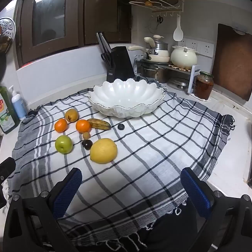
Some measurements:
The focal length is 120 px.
- sensor-to-lemon @ (103,150) distance: 242 mm
- the bowl @ (127,99)-the spot at (222,188) closer to camera: the spot at (222,188)
- the spot at (106,199) depth estimate: 198 mm
